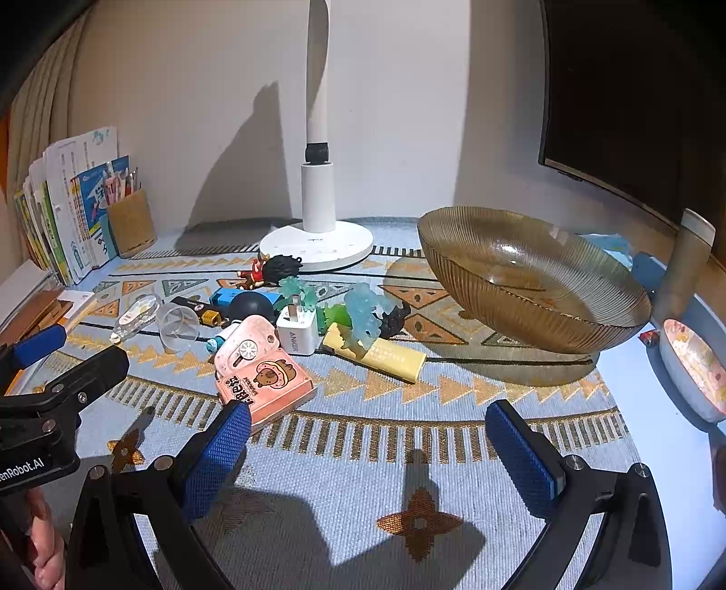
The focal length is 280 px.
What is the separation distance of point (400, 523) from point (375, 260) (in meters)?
0.30

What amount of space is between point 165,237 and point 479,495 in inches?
25.54

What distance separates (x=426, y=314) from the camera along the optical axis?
26.4 centimetres

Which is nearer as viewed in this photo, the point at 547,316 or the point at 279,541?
the point at 279,541

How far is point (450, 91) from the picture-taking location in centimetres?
30.0

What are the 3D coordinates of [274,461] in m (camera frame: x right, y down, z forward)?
(-0.054, 0.082, 0.144)

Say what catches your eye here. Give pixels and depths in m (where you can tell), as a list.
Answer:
- yellow highlighter [386, 356]: 0.200 m
- white Anker charger [297, 334]: 0.200 m
- pink mini fan [243, 347]: 0.188 m
- patterned mat [363, 477]: 0.140 m
- pale blue figurine [365, 316]: 0.203 m
- amber glass bowl [531, 277]

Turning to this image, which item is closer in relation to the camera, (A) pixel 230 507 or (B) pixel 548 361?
(A) pixel 230 507

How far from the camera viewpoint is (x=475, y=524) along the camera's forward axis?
4.43 inches

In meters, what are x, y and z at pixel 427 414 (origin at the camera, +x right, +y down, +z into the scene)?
(0.040, 0.061, 0.175)

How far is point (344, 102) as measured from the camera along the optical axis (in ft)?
1.08

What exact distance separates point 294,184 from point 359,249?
19.8 cm

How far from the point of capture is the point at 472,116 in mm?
321

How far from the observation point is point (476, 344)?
230mm

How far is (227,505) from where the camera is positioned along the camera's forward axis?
0.12m

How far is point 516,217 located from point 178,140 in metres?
0.60

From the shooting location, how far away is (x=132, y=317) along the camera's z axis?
0.22 metres

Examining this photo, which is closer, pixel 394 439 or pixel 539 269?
pixel 394 439
